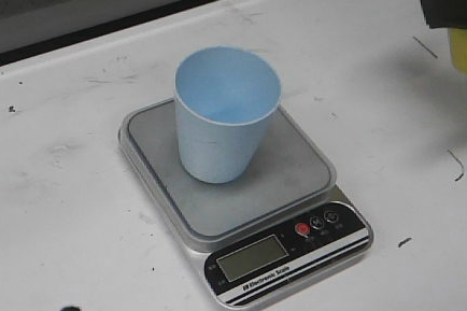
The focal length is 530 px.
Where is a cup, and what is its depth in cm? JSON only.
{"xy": [227, 87], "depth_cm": 40.5}
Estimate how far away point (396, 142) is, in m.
0.509
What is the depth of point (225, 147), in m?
0.374
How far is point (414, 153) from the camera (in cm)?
50.3
